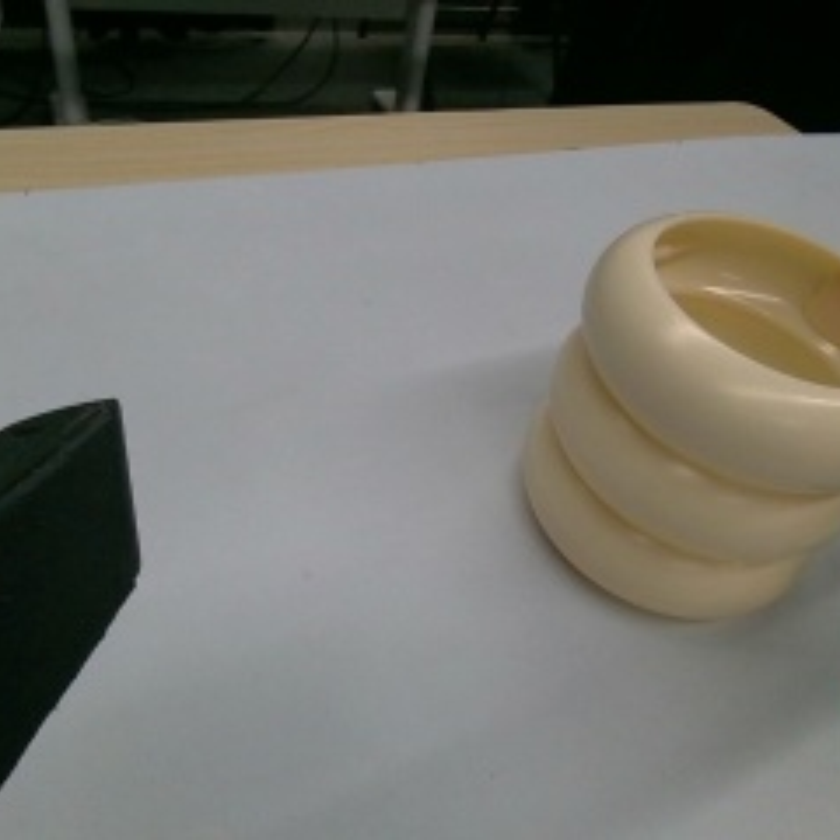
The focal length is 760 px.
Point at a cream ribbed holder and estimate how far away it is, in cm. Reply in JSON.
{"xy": [757, 393], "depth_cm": 18.5}
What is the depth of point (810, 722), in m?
0.232
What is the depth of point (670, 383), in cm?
19.2
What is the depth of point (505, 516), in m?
0.265
